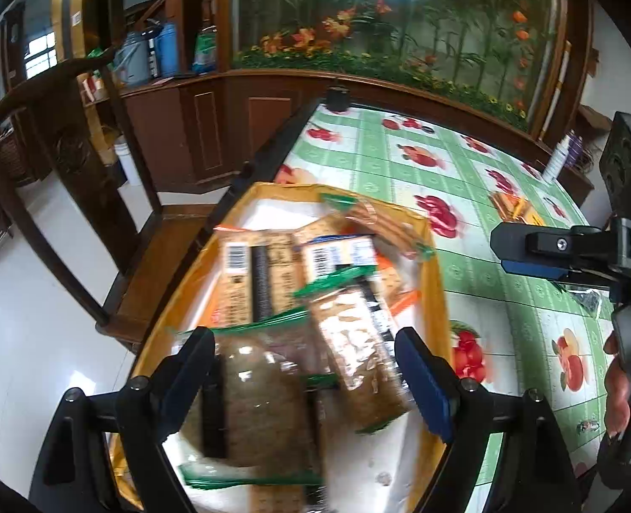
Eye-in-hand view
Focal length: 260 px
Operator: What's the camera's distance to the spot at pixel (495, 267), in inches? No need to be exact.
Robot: About 11 in.
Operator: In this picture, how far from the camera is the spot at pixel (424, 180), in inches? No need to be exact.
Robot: About 15 in.
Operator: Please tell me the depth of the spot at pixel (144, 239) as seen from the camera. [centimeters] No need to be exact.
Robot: About 58 cm.
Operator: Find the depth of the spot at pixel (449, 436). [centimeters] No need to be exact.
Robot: About 6 cm.
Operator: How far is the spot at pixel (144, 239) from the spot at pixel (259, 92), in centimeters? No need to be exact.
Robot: About 97 cm.
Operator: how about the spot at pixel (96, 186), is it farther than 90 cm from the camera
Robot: No.
